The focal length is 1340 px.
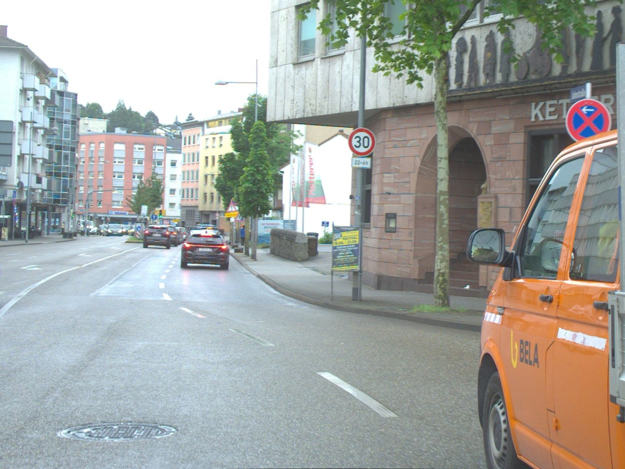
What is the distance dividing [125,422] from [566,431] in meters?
4.46

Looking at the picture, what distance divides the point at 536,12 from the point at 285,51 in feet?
54.3

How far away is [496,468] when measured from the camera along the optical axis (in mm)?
7889

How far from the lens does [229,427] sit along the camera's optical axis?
9533 millimetres

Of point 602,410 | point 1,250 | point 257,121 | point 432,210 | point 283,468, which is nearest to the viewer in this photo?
point 602,410

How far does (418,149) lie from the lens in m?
32.5

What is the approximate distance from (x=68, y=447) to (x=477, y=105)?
22375mm

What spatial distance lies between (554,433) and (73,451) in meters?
3.61

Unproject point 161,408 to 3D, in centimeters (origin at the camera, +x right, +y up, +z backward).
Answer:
(-117, -134, -1040)

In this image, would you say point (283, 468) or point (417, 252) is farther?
point (417, 252)

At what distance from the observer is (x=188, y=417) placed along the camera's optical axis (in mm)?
10104

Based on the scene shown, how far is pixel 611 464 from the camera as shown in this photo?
17.2ft

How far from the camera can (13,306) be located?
2236cm

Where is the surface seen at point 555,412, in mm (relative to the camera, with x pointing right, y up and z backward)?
(1137, -827, -6250)

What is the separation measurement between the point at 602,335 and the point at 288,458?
3.43 meters

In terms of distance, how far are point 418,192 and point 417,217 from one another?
24.3 inches

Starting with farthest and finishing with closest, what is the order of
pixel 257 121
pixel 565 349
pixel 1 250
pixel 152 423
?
pixel 257 121, pixel 1 250, pixel 152 423, pixel 565 349

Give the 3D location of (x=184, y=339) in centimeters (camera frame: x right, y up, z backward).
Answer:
(-157, -128, -1650)

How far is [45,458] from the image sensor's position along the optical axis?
8.40m

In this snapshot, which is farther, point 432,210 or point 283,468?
point 432,210

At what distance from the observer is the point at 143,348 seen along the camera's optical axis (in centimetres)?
1555

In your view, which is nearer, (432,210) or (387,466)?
(387,466)

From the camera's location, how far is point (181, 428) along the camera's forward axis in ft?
31.2
